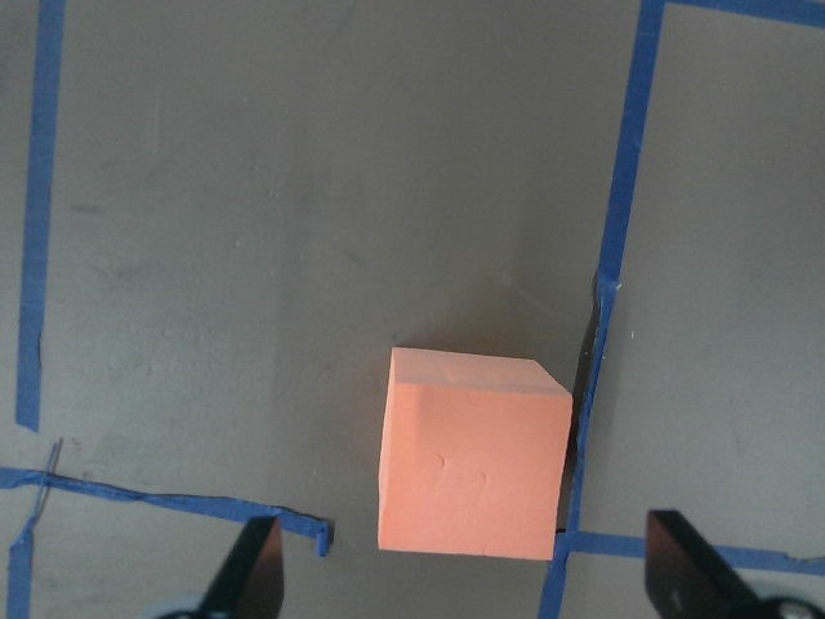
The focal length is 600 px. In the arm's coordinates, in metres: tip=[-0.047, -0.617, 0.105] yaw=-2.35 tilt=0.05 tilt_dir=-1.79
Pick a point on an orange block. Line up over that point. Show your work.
Orange block: pixel (477, 426)
Where the gripper would land: (446, 476)
Error right in the image: about 0.010 m
Error up in the image: about 0.017 m
Image right, in the arm's axes = (cos(yaw), sin(yaw)) = (cos(-2.35), sin(-2.35)) = (-0.703, -0.711)
Image up, in the arm's axes = (-sin(yaw), cos(yaw)) = (0.711, -0.703)
Move = error right * image right + error up * image up = 0.010 * (-0.703, -0.711) + 0.017 * (0.711, -0.703) = (0.005, -0.019) m
New position = tip + move = (-0.047, -0.617) + (0.005, -0.019) = (-0.042, -0.636) m
Distance to move = sqrt(0.005^2 + (-0.019)^2) = 0.01965 m
Lined up already (within 0.02 m)? 0.01965 < 0.02, so yes
